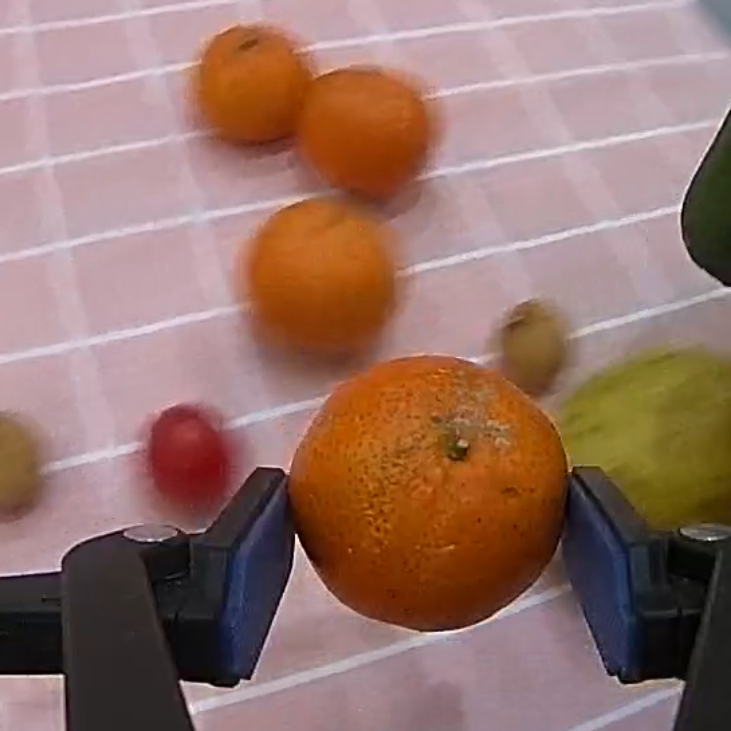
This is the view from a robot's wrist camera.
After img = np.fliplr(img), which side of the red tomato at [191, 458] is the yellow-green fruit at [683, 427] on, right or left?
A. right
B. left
B. left
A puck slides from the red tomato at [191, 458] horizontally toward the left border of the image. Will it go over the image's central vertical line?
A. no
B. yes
A. no
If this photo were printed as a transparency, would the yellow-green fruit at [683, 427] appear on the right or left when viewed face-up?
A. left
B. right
B. right
